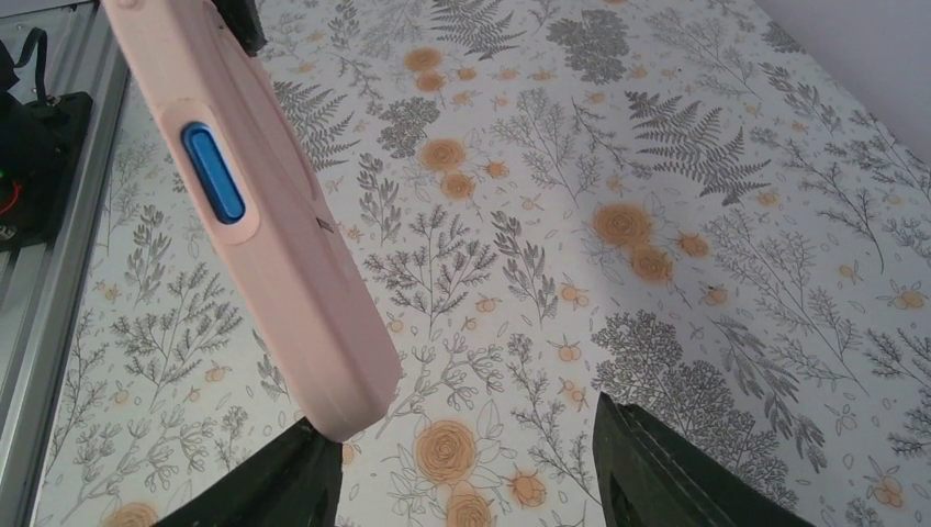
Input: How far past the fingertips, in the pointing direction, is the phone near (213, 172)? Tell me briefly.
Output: About 8 mm, forward only.
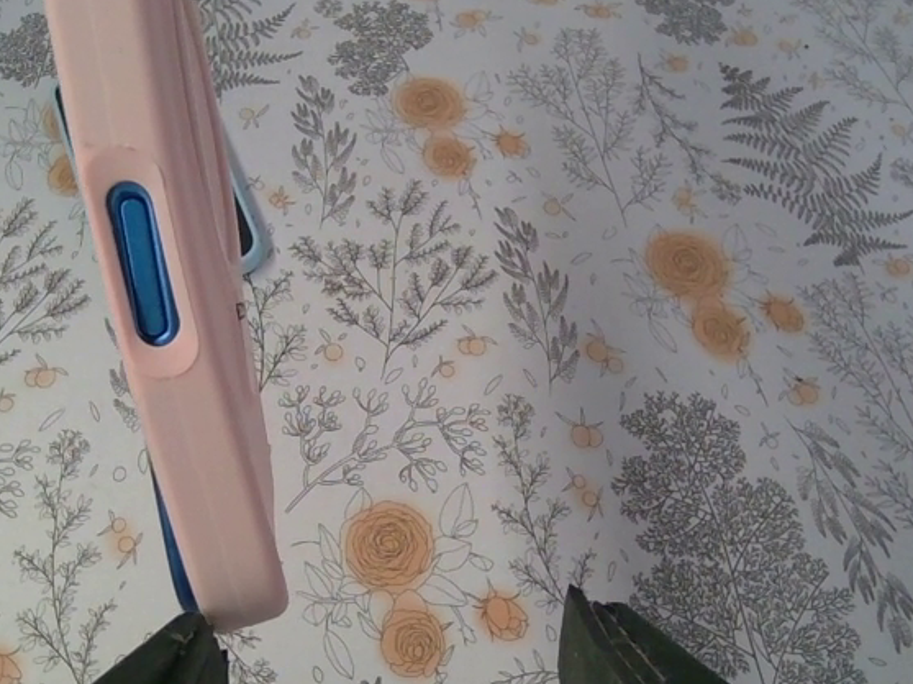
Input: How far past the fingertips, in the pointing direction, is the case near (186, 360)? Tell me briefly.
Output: About 7 mm, forward only.
